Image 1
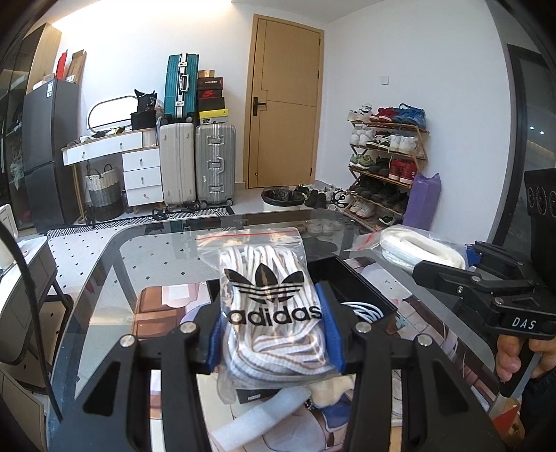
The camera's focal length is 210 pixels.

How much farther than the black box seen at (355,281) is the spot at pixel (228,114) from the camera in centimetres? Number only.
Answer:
173
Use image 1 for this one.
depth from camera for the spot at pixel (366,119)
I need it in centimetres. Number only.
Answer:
145
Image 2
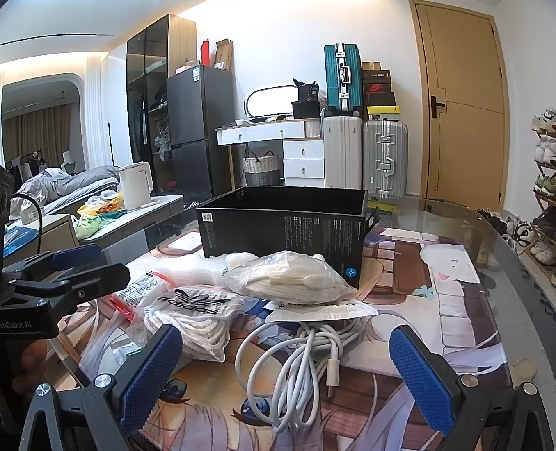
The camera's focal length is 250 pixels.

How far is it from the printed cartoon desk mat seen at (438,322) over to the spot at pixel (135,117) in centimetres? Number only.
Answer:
341
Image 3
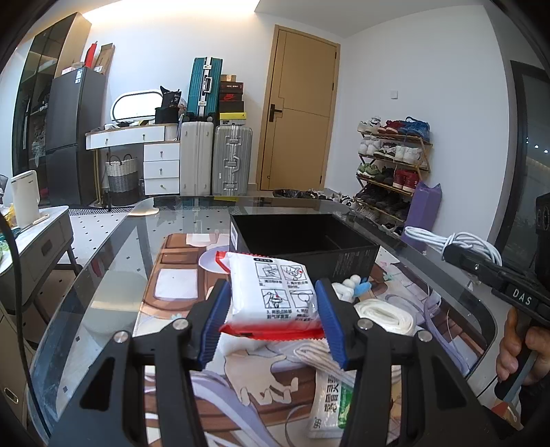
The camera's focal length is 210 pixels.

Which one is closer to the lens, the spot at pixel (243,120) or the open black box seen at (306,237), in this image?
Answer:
open black box seen at (306,237)
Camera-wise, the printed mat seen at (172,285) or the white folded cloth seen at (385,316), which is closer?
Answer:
white folded cloth
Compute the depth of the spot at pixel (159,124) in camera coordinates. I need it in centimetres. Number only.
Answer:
149
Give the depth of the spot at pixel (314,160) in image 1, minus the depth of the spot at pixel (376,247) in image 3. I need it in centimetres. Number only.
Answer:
239
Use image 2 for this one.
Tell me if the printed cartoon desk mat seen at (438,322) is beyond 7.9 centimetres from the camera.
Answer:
Yes
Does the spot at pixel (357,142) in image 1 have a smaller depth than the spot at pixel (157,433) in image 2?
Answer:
No
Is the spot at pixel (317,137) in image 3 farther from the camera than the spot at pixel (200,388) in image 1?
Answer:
Yes
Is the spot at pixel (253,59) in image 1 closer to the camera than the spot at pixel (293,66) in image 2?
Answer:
Yes
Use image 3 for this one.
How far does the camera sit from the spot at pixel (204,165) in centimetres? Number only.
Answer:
178
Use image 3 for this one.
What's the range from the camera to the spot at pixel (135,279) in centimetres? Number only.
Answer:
24
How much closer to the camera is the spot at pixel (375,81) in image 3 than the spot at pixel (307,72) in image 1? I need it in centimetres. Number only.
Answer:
38
